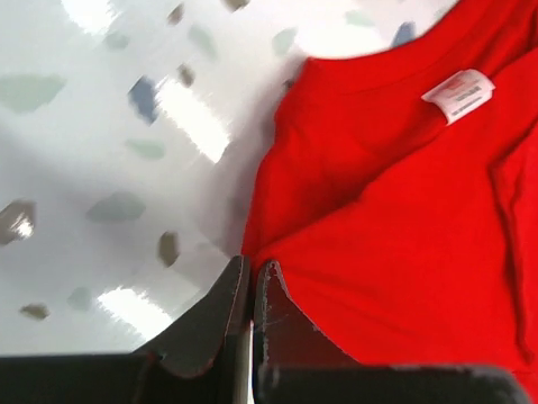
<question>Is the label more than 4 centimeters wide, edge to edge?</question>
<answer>Nope.</answer>
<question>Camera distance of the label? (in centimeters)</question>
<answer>20.5 centimeters, roughly.</answer>
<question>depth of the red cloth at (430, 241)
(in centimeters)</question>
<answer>Roughly 22.5 centimeters from the viewpoint.</answer>
